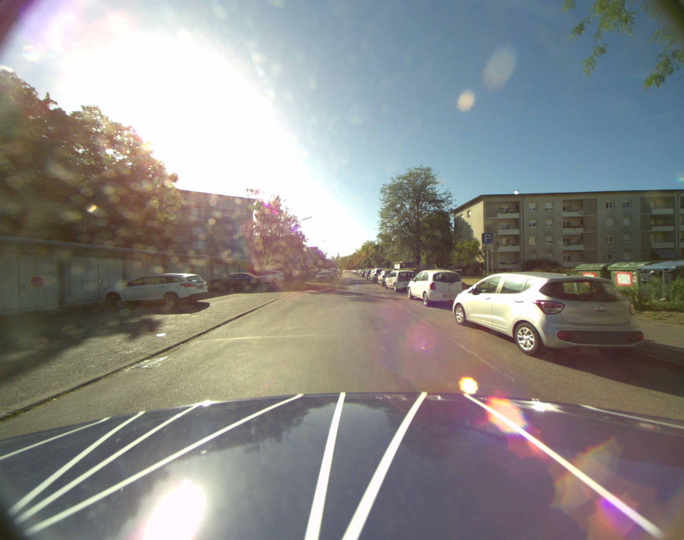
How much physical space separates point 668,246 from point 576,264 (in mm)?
15015

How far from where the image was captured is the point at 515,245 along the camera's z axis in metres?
39.3

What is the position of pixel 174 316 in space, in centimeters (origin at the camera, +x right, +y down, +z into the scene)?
(-659, 170, 939)

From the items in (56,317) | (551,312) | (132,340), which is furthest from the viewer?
(56,317)

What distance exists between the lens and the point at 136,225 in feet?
79.1

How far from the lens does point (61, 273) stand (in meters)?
10.2

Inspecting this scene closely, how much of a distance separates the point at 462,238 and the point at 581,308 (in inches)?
1856

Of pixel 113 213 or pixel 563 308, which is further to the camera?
pixel 113 213

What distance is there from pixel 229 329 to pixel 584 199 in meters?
55.0

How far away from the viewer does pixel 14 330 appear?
23.2 ft

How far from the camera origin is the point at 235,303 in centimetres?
1302

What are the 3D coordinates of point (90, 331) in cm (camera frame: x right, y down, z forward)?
(-725, 170, 689)

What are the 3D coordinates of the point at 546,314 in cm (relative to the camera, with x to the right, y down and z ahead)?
(342, 71, 405)

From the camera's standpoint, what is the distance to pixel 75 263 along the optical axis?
425 inches

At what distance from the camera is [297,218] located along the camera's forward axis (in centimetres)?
5491

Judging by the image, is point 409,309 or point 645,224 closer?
point 409,309

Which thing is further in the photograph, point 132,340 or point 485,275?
point 485,275

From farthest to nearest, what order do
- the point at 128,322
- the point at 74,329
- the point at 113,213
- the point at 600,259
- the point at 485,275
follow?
the point at 600,259, the point at 485,275, the point at 113,213, the point at 128,322, the point at 74,329

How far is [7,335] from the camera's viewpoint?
6.55 metres

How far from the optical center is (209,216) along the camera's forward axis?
45326 mm

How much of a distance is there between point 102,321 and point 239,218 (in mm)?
43376

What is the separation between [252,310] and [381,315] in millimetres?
5839

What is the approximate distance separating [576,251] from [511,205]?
44.2ft
